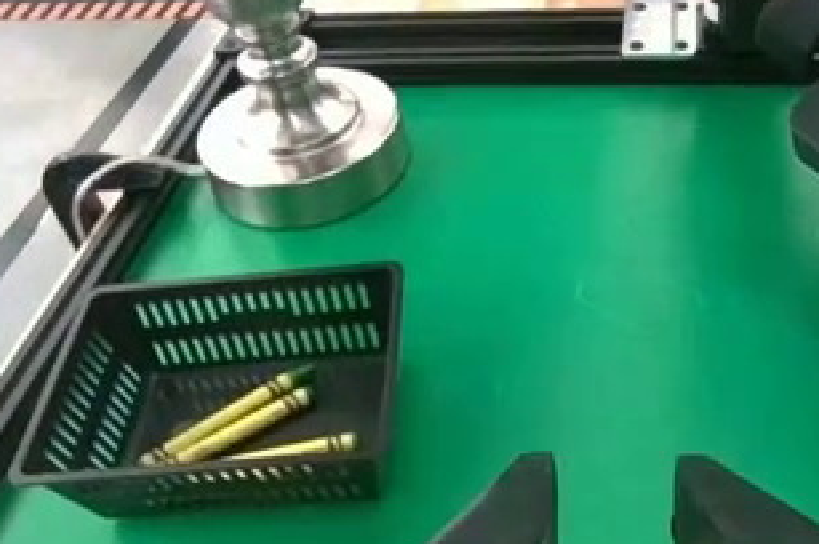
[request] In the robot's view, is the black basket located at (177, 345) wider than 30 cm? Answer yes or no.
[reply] no
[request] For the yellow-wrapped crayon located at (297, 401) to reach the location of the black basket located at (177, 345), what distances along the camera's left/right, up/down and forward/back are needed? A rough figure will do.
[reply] left: 7 cm, then up: 3 cm, then forward: 2 cm
